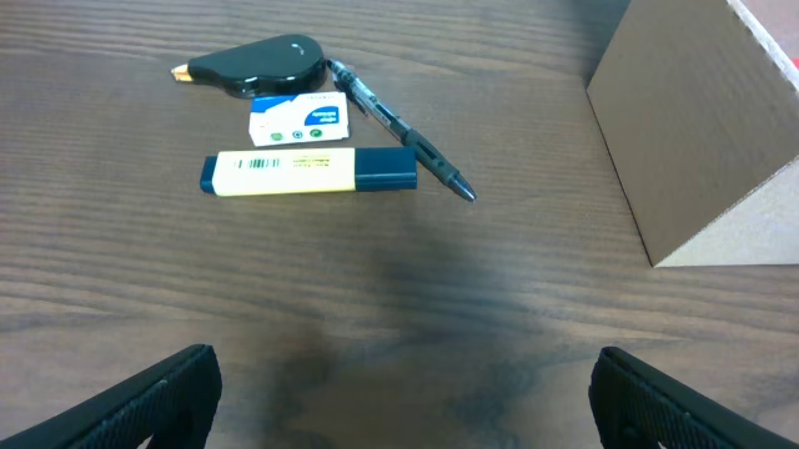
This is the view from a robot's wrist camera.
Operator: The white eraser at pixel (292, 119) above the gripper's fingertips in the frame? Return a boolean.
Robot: True.
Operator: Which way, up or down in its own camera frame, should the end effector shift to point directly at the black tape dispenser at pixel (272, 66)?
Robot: The answer is up.
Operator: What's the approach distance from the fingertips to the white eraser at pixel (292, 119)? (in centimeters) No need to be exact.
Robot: 16cm more.
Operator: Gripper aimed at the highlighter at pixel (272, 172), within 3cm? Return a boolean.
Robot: False
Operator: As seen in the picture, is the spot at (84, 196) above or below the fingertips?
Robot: The spot at (84, 196) appears above the fingertips in the picture.
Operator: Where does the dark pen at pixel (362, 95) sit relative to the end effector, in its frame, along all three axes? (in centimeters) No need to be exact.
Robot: Travel 3cm left, 3cm up and 19cm forward.
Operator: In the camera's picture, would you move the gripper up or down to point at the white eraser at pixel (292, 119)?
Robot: Up, toward the white eraser at pixel (292, 119).
